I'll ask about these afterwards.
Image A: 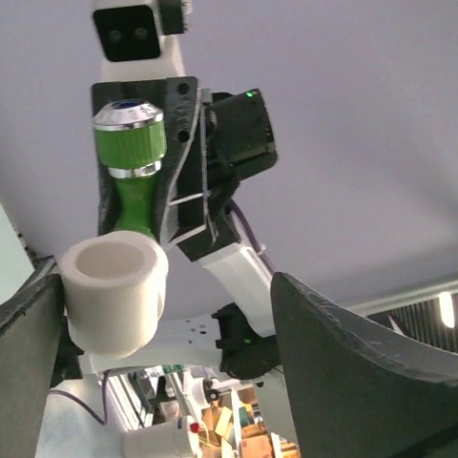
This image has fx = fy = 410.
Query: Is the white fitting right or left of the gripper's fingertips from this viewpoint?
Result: Left
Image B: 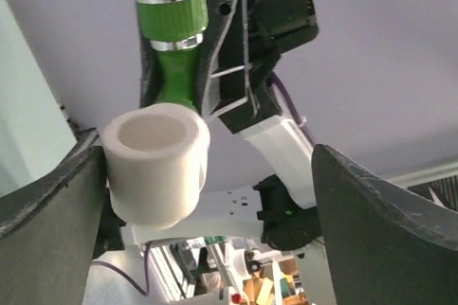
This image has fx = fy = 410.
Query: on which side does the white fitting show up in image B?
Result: Left
